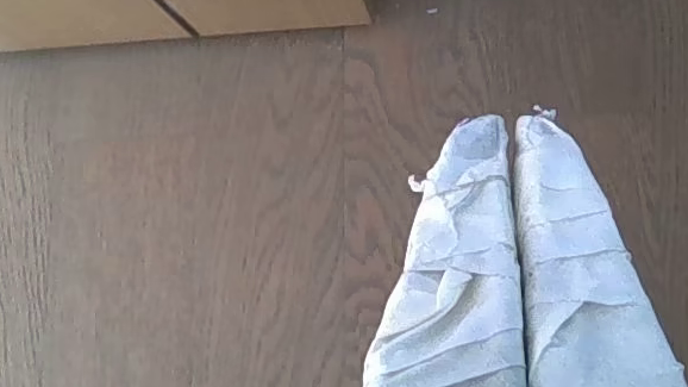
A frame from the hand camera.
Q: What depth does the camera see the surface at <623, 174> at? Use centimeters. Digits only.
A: 62.5
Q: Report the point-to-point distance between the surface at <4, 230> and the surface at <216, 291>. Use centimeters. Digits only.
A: 19.8
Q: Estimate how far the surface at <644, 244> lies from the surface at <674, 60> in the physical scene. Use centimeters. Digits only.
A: 16.1
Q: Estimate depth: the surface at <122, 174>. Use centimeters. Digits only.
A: 69.6
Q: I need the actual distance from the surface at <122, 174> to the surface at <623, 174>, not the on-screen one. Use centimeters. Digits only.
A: 42.8
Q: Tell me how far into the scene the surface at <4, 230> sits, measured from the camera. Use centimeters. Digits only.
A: 70.7
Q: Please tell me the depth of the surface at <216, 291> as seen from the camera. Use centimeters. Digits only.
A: 66.6
